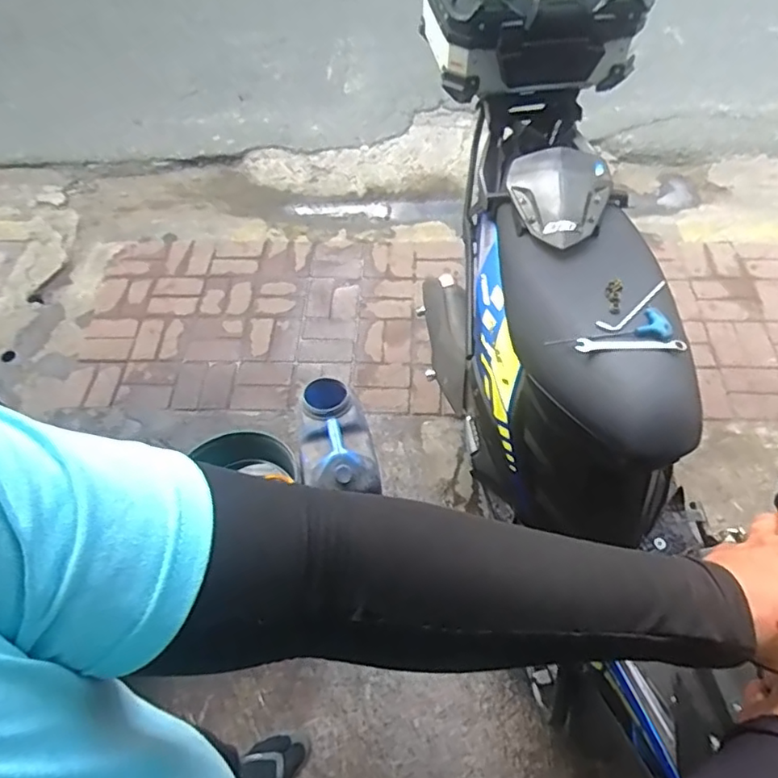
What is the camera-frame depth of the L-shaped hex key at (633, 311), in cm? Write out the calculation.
Edges: (597, 327), (666, 284)
Real size across the line of sight ≈ 14.4 cm
Size in pixels = √((666 - 597)² + (327 - 284)²) = 81 px
Focal length ≈ 580 px
Depth = focal length · real size / size in pixels = 580 · 14.4 / 81 = 103.1 cm
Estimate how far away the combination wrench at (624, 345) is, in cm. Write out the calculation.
Edges: (574, 345), (687, 345)
Real size across the line of sight ≈ 19.0 cm
Size in pixels = 687 - 574 = 113 px
Depth = focal length · real size / size in pixels = 580 · 19.0 / 113 = 97.5 cm
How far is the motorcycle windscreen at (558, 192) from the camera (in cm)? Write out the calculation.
Edges: (504, 183), (612, 183)
Real size across the line of sight ≈ 21.2 cm
Size in pixels = 612 - 504 = 108 px
Depth = focal length · real size / size in pixels = 580 · 21.2 / 108 = 113.9 cm
